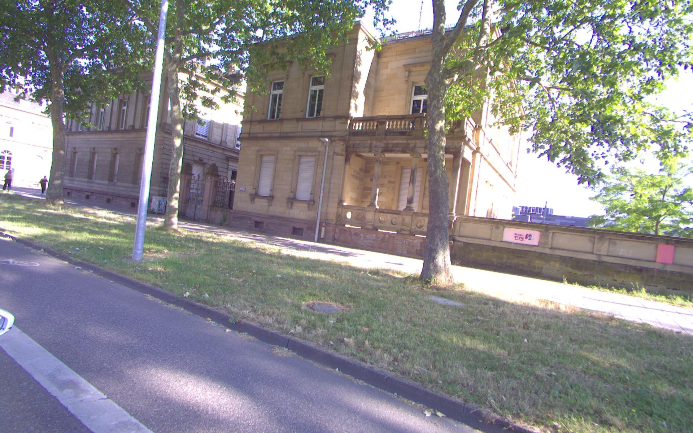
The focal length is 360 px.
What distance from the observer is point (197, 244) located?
10.8 metres

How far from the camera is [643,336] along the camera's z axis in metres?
5.83

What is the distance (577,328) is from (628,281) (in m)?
6.74

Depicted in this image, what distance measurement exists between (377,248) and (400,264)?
3326 mm

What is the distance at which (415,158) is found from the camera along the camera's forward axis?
14249 mm

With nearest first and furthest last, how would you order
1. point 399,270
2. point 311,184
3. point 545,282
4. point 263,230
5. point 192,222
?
point 399,270
point 545,282
point 311,184
point 263,230
point 192,222

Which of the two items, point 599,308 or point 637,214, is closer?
point 599,308

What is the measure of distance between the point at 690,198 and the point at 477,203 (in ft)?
27.5

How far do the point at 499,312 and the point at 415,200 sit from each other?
10307mm

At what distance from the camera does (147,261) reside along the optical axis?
23.6 feet

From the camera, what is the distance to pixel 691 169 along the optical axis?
51.4 ft

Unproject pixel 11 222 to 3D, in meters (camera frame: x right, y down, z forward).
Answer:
(-10.84, -0.11, 11.46)

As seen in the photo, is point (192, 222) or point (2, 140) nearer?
point (192, 222)

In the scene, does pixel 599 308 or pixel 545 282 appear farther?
pixel 545 282

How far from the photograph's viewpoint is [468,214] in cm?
1481

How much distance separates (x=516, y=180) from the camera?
82.0 feet

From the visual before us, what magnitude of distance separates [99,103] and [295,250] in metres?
20.4

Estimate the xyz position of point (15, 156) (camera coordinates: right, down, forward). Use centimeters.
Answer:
(-4615, -939, 4941)

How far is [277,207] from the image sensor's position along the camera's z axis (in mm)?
17794

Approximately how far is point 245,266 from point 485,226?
886 cm

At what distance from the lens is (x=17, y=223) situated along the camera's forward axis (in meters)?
11.1

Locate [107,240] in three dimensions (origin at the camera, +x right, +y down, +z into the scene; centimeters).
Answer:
(-638, 35, 946)

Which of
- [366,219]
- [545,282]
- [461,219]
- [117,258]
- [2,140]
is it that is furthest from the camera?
[2,140]
